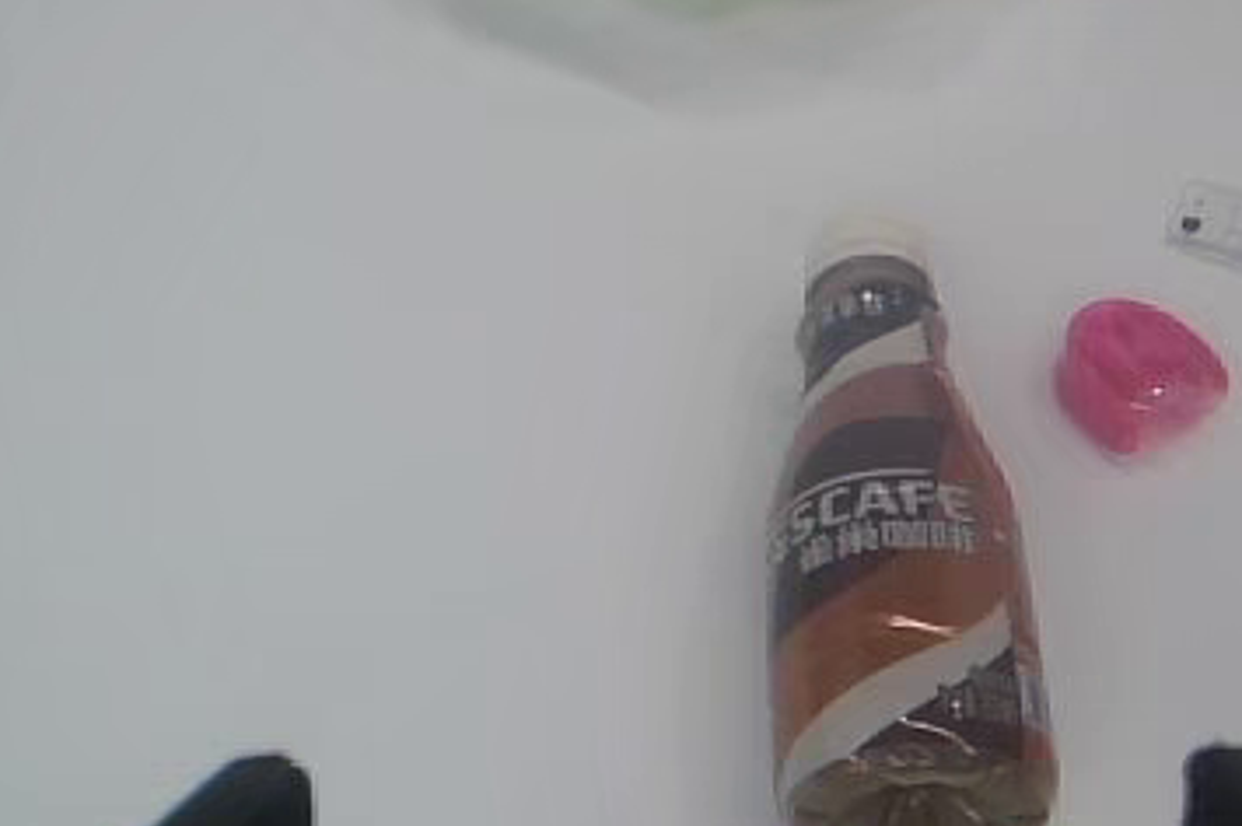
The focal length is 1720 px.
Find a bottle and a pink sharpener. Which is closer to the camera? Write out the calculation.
Bottle: at (907, 673), depth ≈ 33.8 cm
Pink sharpener: at (1142, 376), depth ≈ 44.4 cm
Comparison: 33.8 < 44.4
Closer to the camera: bottle
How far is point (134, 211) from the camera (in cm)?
48.4
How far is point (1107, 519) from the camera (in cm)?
43.4
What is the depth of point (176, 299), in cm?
46.4
